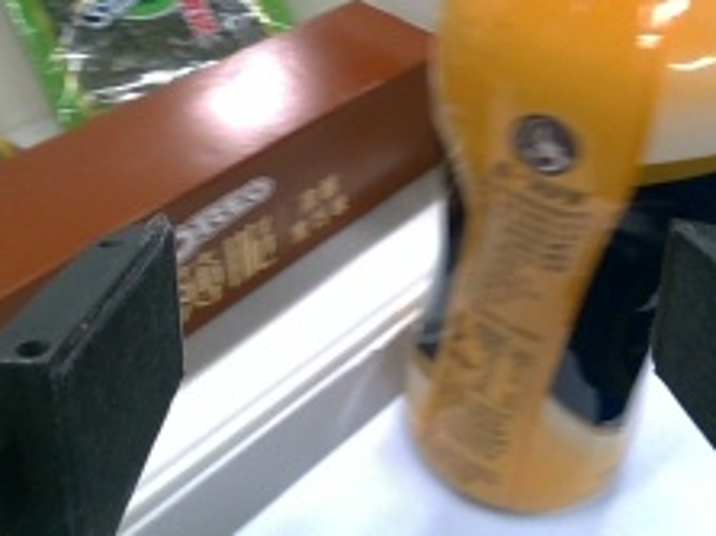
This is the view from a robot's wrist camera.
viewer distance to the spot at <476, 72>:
116 mm
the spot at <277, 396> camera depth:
198 mm
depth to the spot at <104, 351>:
74 mm
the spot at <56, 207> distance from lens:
175 mm
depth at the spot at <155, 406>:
90 mm
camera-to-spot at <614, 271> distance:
129 mm
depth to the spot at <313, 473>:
187 mm
